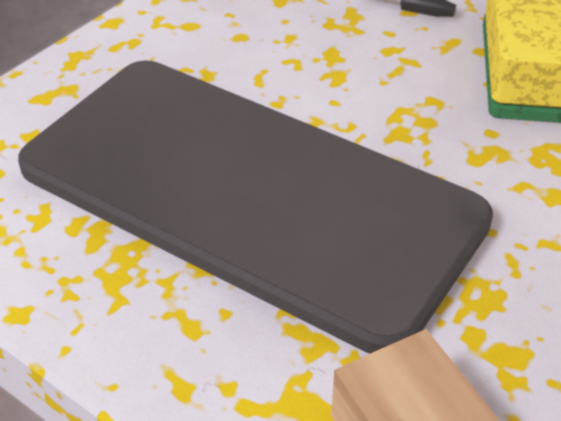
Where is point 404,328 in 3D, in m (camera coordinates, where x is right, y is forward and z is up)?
(0.033, 0.251, -0.032)

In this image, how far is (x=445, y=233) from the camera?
10.86 inches

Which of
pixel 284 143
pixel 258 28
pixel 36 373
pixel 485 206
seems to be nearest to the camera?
pixel 36 373

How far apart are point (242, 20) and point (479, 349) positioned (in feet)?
0.57

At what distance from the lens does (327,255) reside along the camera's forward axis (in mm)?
270

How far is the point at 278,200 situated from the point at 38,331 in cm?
8.0

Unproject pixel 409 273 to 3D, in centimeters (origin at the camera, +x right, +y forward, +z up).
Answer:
(3.6, 26.5, -1.8)

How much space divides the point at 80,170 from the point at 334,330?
98mm

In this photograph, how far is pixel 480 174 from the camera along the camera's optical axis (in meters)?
0.31

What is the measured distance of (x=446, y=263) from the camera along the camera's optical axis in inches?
10.53

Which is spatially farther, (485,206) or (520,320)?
(485,206)

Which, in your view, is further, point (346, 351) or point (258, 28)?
point (258, 28)

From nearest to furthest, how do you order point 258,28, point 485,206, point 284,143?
point 485,206 → point 284,143 → point 258,28

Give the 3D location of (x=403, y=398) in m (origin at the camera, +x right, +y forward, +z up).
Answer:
(0.029, 0.221, -0.044)

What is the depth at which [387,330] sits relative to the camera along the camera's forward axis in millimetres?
250

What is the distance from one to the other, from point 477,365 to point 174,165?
112 mm

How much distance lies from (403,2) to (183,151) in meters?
0.12

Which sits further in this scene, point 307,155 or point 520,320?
point 307,155

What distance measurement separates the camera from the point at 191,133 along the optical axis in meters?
0.31

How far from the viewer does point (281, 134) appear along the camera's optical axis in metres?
0.31

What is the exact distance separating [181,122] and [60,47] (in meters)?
0.07

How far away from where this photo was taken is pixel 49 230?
0.29m

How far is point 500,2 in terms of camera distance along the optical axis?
13.02 inches
